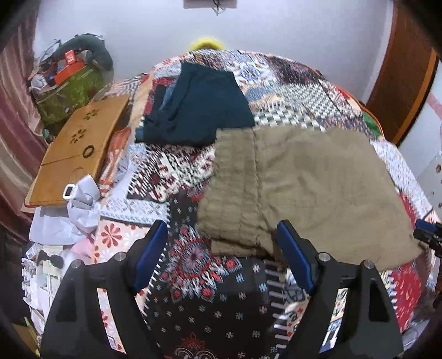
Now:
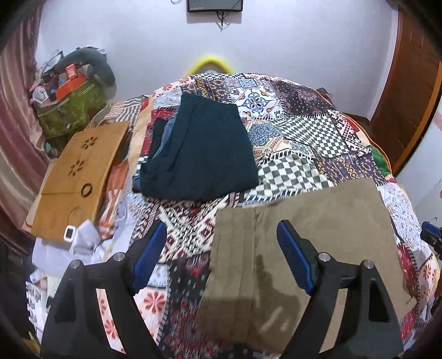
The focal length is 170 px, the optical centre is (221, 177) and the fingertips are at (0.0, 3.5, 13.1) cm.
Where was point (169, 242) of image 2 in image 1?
[170, 182]
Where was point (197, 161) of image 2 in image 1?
[197, 112]
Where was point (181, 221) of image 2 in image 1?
[182, 165]
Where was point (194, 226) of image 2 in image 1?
[195, 163]
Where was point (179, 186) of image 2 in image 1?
[180, 132]
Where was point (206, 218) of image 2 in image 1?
[206, 156]
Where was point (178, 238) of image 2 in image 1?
[178, 177]
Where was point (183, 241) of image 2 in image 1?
[183, 177]
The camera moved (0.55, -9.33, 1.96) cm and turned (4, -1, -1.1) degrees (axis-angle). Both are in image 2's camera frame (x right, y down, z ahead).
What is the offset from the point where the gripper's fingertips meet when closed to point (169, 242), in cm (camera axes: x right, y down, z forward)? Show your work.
Same point in image 1: (170, 182)
Lens distortion: too large to triangulate
Estimated depth ≈ 29.3 cm
Right of the camera ≈ -9.9 cm
Down from the camera ≈ 12.1 cm
Offset = (right, down, depth) − fingertips = (-9.9, 12.1, 29.3) − (0.0, 3.5, 13.1) = (-9.9, 8.6, 16.2) cm
If I closed now, would that point be between the fingertips? no
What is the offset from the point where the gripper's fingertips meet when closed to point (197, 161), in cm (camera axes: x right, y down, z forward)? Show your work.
Same point in image 1: (197, 112)
Lens distortion: too large to triangulate
Estimated depth ≈ 36.8 cm
Right of the camera = (x − centre x) × depth ÷ focal length = (197 − 221) × 36.8 ÷ 170 = -5.2 cm
Down from the camera = (y − centre y) × depth ÷ focal length = (161 − 177) × 36.8 ÷ 170 = -3.5 cm
Offset = (right, down, depth) − fingertips = (-5.2, -3.5, 36.8) − (0.0, 3.5, 13.1) = (-5.2, -7.0, 23.7) cm
If I closed now, would that point be between the fingertips? no
